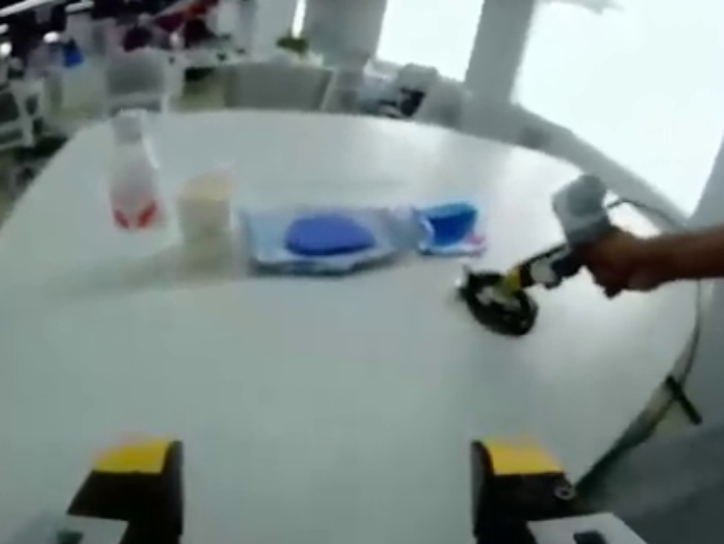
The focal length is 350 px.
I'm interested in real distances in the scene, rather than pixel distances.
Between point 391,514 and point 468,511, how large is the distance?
0.203 feet

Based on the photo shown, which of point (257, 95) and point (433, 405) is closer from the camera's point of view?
point (433, 405)

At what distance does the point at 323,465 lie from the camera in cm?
22.4

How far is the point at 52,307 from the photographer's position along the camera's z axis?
256 millimetres

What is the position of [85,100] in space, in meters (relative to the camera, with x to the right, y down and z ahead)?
(-3.097, -2.110, 2.778)

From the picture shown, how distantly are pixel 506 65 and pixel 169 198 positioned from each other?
3.040m

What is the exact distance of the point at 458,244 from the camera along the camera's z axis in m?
0.517

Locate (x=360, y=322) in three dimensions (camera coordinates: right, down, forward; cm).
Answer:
(-0.1, 5.0, 34.9)

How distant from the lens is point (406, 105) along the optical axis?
2.558m

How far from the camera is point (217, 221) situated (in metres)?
0.339

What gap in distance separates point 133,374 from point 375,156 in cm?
69.8

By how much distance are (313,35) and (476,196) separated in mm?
5505

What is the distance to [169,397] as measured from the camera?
231 millimetres

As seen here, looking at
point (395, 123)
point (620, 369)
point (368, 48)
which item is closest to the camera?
point (620, 369)

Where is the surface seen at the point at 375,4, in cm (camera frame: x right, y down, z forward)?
(31.0, -374.7, 388.2)

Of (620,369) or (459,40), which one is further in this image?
(459,40)

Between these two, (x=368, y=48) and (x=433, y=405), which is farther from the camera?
(x=368, y=48)

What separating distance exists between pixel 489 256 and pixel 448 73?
3558mm

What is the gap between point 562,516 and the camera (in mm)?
62

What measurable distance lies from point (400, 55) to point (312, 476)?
4.673 m

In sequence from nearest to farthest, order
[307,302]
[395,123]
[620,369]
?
1. [307,302]
2. [620,369]
3. [395,123]

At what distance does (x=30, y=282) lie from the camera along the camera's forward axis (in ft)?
0.881

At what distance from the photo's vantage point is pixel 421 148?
3.156 feet
